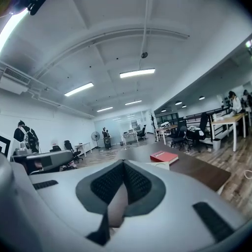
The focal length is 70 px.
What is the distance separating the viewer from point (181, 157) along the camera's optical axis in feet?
1.888

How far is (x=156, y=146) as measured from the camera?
1.117 metres

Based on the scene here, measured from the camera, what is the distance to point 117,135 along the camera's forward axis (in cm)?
582.7

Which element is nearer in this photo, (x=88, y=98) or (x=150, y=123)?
(x=88, y=98)

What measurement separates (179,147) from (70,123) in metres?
5.320

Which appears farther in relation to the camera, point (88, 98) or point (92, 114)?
point (92, 114)

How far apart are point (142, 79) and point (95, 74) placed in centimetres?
250.9

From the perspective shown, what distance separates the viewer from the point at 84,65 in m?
1.965

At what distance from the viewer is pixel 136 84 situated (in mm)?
4030

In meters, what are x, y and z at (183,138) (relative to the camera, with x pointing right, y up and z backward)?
(1.889, -0.432, -2.075)

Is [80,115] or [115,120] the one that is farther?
[115,120]

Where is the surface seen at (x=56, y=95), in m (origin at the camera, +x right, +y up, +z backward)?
(-3.352, 1.489, -2.614)

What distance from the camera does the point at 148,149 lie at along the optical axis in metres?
1.047

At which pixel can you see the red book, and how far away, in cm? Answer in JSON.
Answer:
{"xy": [164, 157], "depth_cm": 62.9}

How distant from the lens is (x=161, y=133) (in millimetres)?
4755

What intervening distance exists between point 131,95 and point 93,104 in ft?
9.679

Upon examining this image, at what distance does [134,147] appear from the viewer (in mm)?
4055

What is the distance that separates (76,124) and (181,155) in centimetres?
508.3
